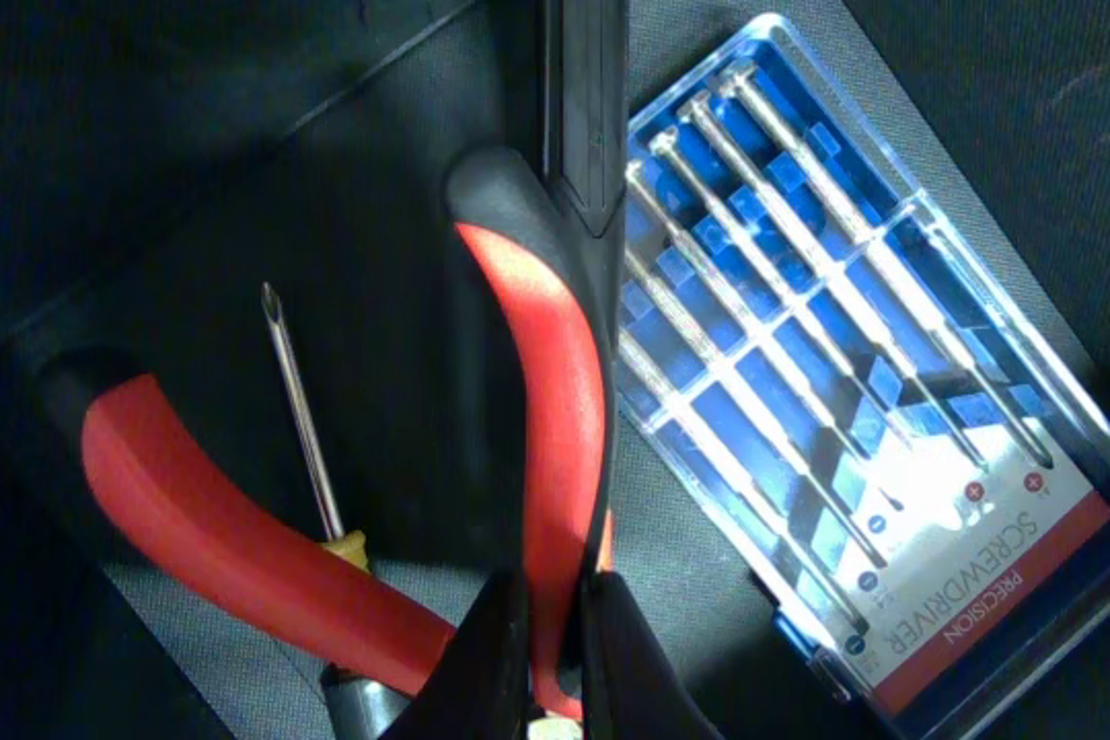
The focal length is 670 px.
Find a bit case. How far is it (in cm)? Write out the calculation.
Position in the image: (872, 422)
Edges: (702, 504), (991, 277)
Size in pixels = sqrt((991 - 702)^2 + (504 - 277)^2) = 367 px
Actual size ≈ 7.2 cm
Distance from the camera = focal length * actual size / size in pixels = 670 * 7.2 / 367 = 13.1 cm
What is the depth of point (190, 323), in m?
0.13
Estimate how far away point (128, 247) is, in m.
0.13
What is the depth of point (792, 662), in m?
0.14
